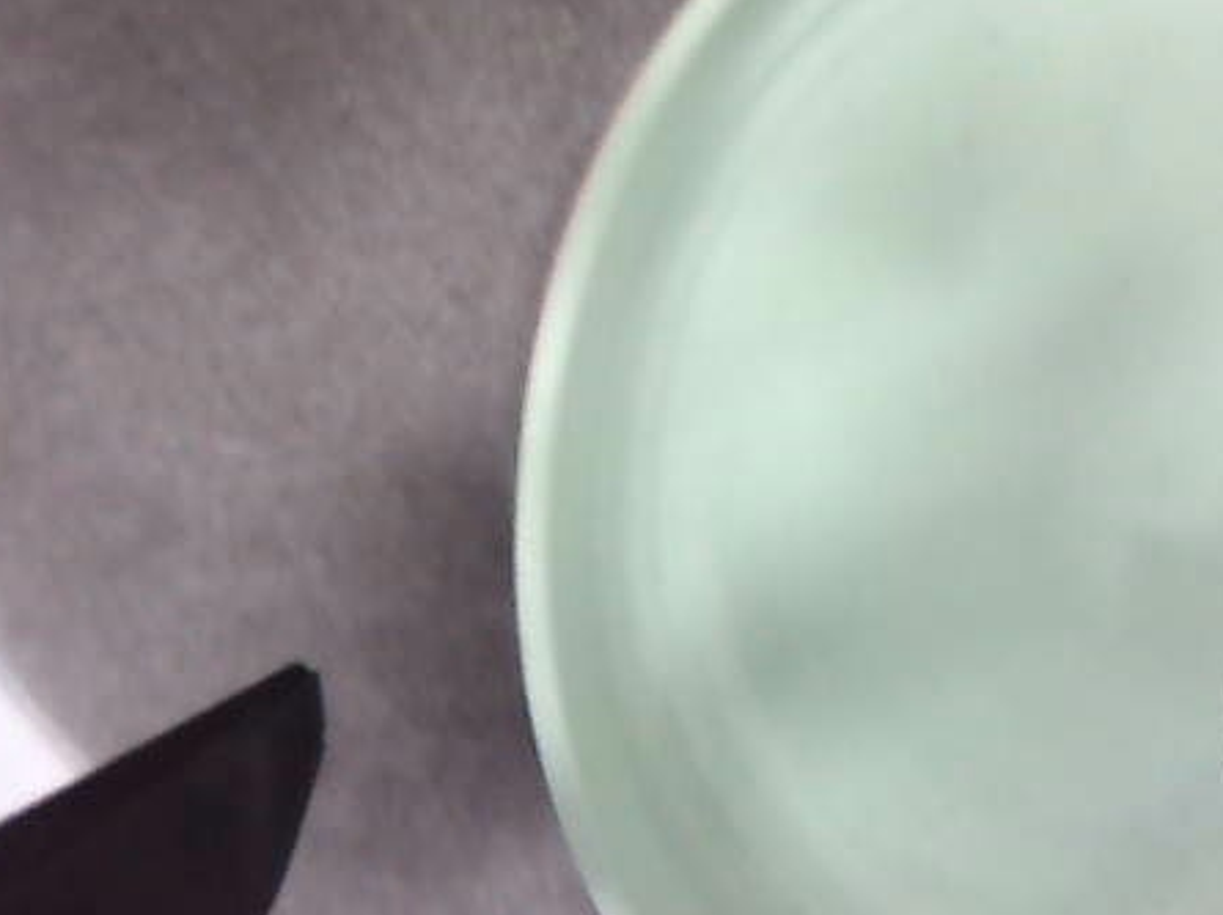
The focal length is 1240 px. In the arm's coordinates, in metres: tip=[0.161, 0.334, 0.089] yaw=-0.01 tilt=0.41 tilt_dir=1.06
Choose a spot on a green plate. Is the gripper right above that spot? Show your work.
Green plate: at (1084, 380)
Going straight down, the gripper lands at: (701, 603)
Error right in the picture ~ 0.065 m
Error up in the picture ~ 0.034 m
Picture right, in the arm's axes = (cos(yaw), sin(yaw)) = (cos(-0.01), sin(-0.01)) = (1.000, -0.010)
Picture up, in the arm's axes = (-sin(yaw), cos(yaw)) = (0.010, 1.000)
Move = error right * picture right + error up * picture up = 0.065 * (1.000, -0.010) + 0.034 * (0.010, 1.000) = (0.065, 0.033) m
New position = tip + move = (0.161, 0.334) + (0.065, 0.033) = (0.226, 0.367) m
Distance to move = sqrt(0.065**2 + 0.033**2) = 0.073 m
Lined up (within 0.02 m)? 0.073 >= 0.02, so no
